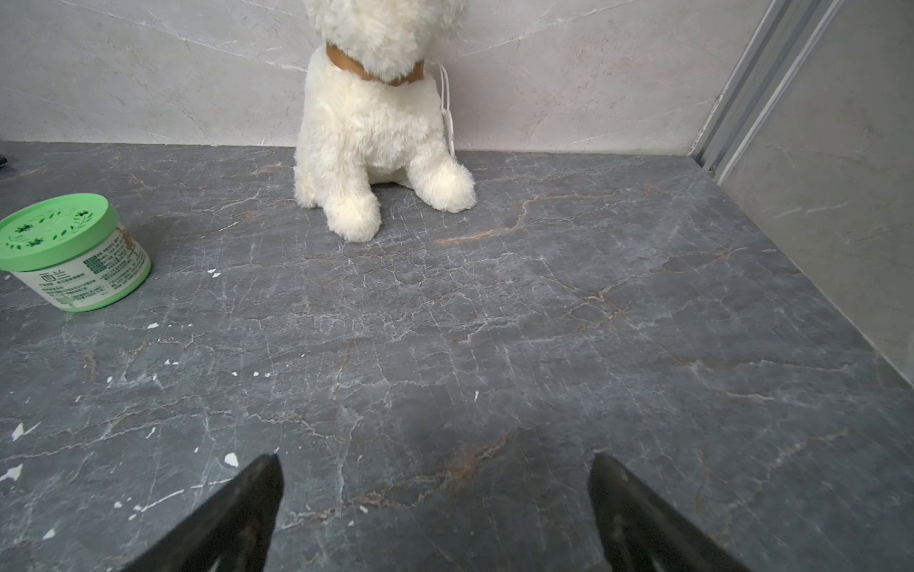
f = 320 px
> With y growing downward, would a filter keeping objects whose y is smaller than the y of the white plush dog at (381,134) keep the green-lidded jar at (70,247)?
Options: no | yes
no
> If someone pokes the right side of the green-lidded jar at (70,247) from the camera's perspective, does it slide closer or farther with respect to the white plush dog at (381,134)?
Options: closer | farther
farther
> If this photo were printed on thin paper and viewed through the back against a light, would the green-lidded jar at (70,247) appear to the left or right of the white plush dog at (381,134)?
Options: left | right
right
